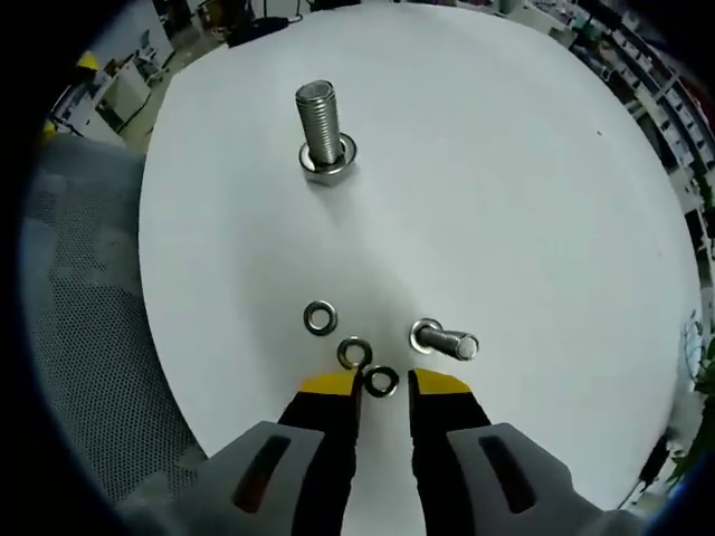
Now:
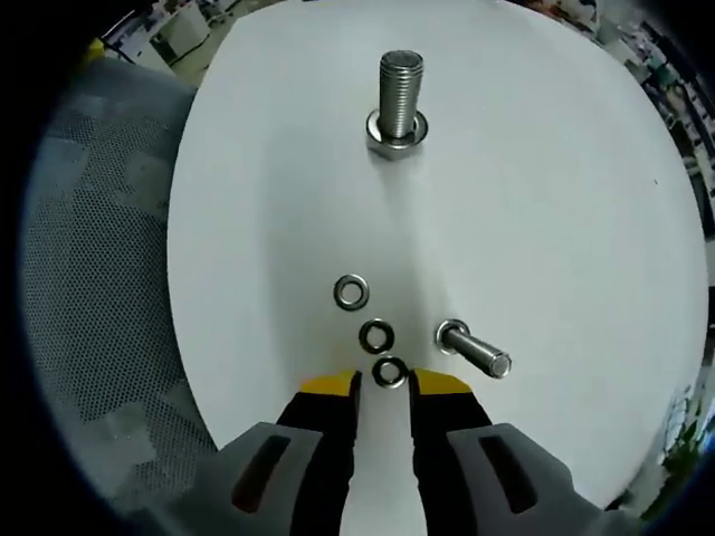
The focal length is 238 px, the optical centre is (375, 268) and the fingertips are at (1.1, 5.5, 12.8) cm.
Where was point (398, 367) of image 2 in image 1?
[388, 375]
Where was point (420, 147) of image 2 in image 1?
[356, 168]
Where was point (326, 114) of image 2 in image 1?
[263, 156]
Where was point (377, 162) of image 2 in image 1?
[317, 190]
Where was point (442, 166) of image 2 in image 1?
[381, 180]
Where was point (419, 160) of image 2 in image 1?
[357, 179]
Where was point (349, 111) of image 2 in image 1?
[283, 147]
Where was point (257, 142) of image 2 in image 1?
[208, 195]
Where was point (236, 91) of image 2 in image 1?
[181, 149]
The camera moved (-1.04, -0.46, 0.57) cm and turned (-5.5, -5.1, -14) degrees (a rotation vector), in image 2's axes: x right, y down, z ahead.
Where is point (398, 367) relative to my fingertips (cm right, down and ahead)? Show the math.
In image 1: (388, 375)
Lens distortion: too large to triangulate
Estimated depth ~ 12.1 cm
Right of the camera ~ 1.3 cm
Down from the camera ~ 5.4 cm
From the fingertips = (right, down, depth) - fingertips = (1.3, 5.4, 12.1) - (1.1, 5.5, 12.8) = (0.2, -0.1, -0.7) cm
Is that point where the fingertips would close? yes
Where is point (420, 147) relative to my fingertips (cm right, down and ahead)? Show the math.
In image 1: (356, 168)
Lens distortion: too large to triangulate
Estimated depth ~ 13.5 cm
Right of the camera ~ 2.9 cm
Down from the camera ~ -7.7 cm
From the fingertips = (right, down, depth) - fingertips = (2.9, -7.7, 13.5) - (1.1, 5.5, 12.8) = (1.8, -13.2, 0.7) cm
Is that point where the fingertips would close? no
